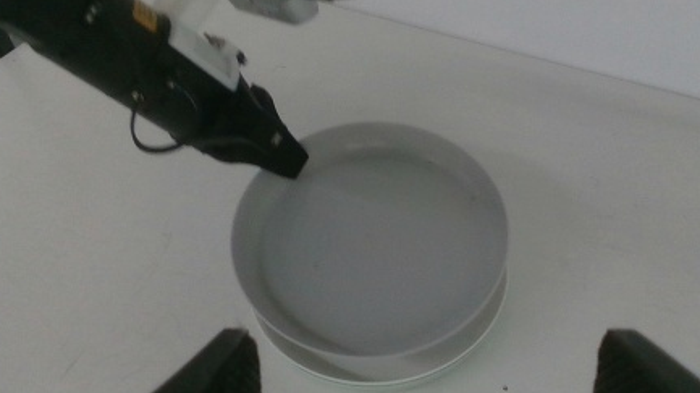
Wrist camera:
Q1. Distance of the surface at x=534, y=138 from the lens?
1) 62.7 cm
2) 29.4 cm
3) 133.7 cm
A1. 1) 62.7 cm

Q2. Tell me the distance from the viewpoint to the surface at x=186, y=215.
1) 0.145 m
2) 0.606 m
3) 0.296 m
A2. 2) 0.606 m

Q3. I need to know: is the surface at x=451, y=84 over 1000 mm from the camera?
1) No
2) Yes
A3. 1) No

